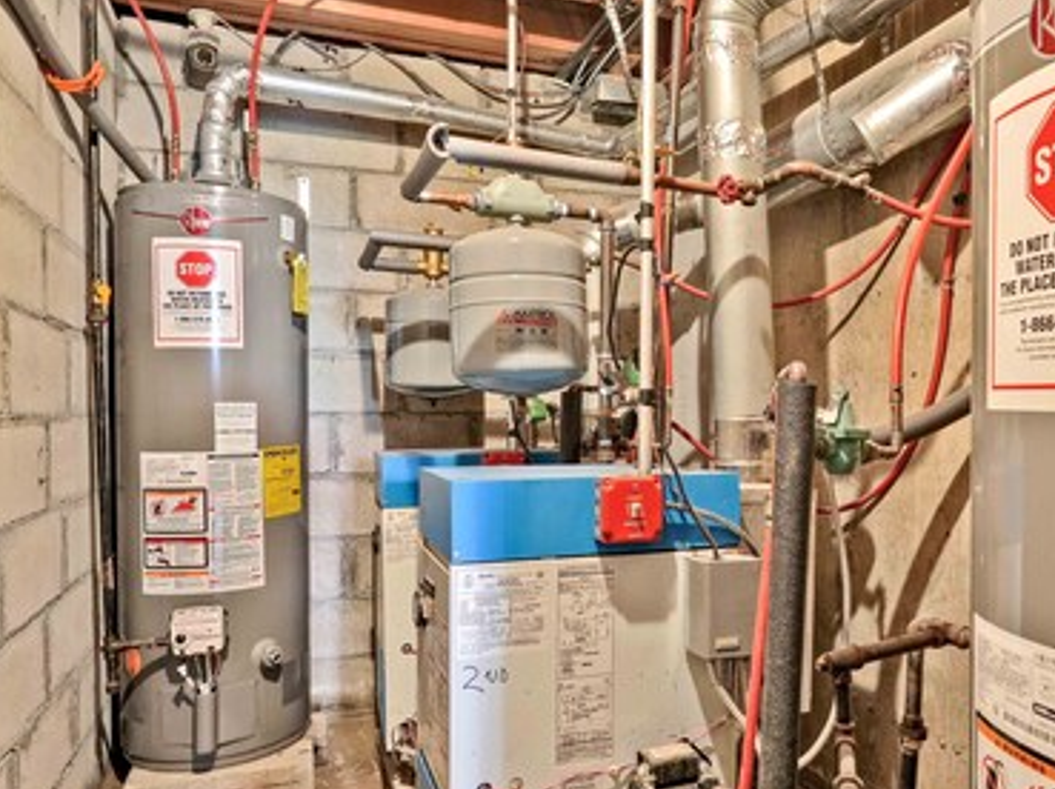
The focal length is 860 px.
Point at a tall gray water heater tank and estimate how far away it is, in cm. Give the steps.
Position in the image: (213, 475)
Opposite edges: (207, 190), (218, 761)
Apparent size = sqrt((218 - 207)^2 + (761 - 190)^2) = 571 px
True size: about 146.0 cm
Distance = focal length * true size / apparent size = 860 * 146.0 / 571 = 219.9 cm
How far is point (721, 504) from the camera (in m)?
1.553
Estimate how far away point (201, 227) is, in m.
2.188
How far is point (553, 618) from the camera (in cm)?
142.3
